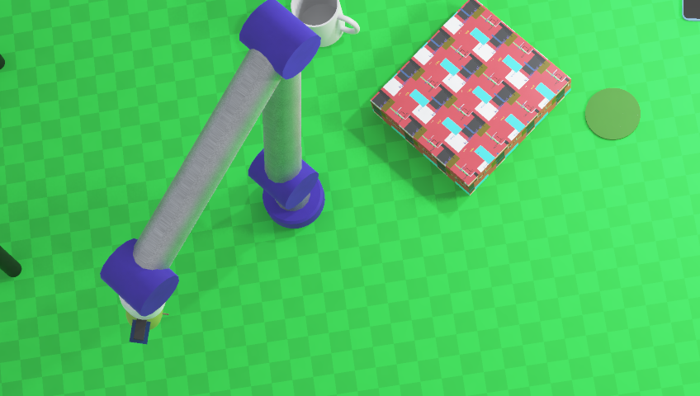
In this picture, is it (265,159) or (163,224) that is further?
(265,159)

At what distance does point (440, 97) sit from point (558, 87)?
0.20m

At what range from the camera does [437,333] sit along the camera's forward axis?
9.953ft

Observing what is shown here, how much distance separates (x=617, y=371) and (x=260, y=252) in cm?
62.4

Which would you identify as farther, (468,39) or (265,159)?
(468,39)

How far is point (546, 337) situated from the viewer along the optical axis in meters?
3.01

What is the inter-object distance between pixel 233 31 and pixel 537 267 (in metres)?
0.68

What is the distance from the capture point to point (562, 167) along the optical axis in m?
3.09

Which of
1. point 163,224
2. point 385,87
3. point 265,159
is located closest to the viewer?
point 163,224

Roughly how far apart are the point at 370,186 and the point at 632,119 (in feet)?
1.49

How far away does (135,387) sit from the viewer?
3.06 meters

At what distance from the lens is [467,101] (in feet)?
10.11

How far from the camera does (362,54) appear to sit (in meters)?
3.19

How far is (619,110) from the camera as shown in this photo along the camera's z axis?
3.11 meters

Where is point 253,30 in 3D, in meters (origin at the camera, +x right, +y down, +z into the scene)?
(-0.133, -0.232, 2.559)

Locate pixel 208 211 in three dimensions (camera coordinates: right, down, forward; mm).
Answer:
(-240, 23, 3136)

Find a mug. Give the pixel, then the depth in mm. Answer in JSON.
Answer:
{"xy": [323, 19], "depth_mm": 3211}

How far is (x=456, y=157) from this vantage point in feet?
10.03
